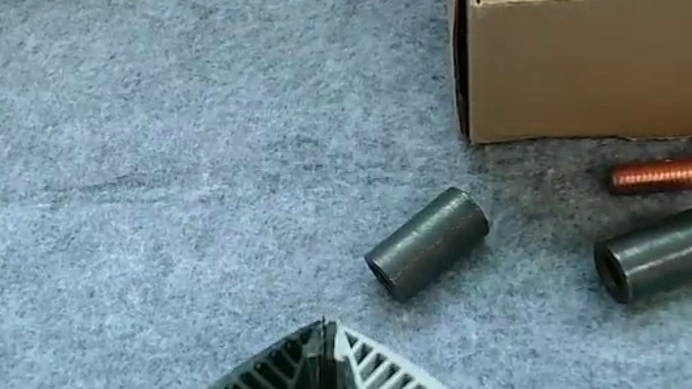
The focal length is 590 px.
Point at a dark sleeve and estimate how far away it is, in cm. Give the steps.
Position in the image: (429, 244)
Opposite edges: (382, 282), (477, 204)
Apparent size = √((477 − 382)² + (282 − 204)²) = 123 px
Real size ≈ 3.5 cm
Distance from the camera = focal length × real size / apparent size = 590 × 3.5 / 123 = 16.8 cm
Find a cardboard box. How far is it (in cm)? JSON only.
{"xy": [594, 53], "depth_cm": 14.6}
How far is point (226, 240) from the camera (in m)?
0.192
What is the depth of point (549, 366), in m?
0.159
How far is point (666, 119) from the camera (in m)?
0.171
